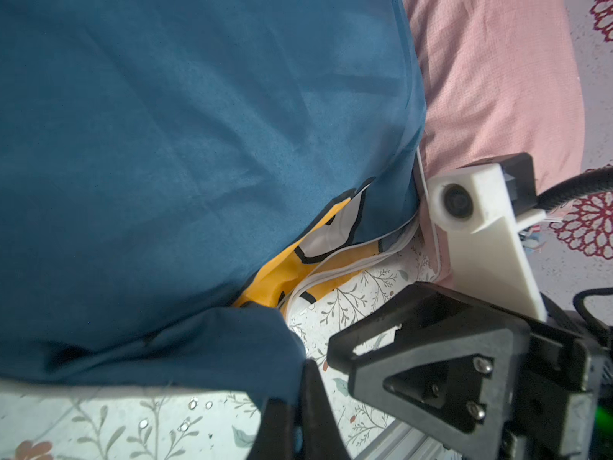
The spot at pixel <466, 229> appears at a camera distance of 134 millimeters.
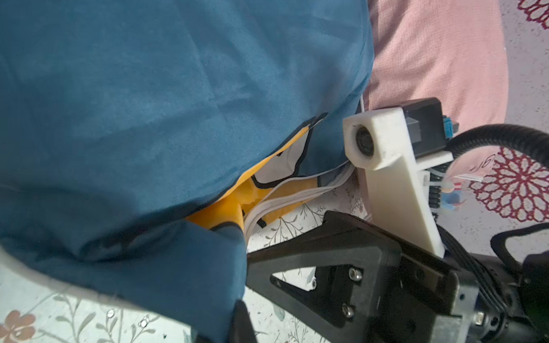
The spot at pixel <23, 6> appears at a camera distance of 80 millimeters.
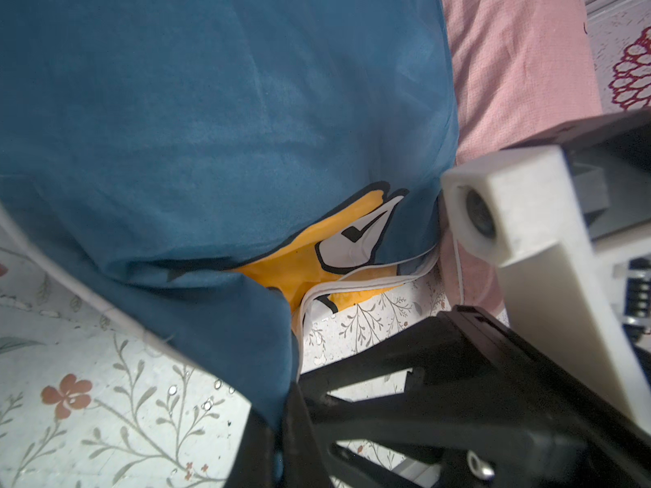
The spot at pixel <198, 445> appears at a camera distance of 154 millimeters.
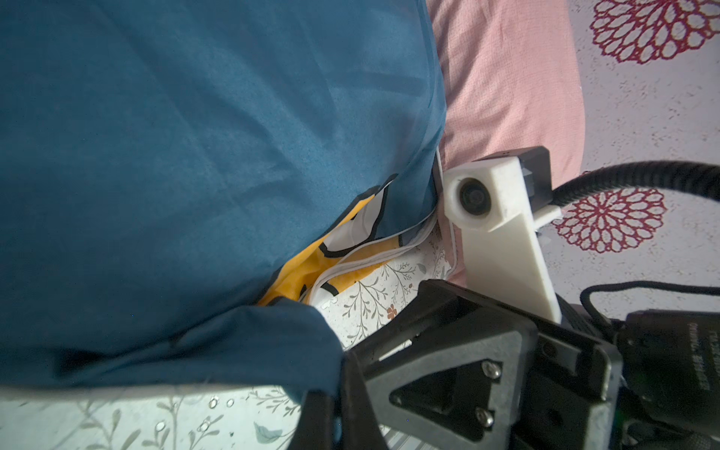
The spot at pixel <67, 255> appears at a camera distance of 78 millimeters.
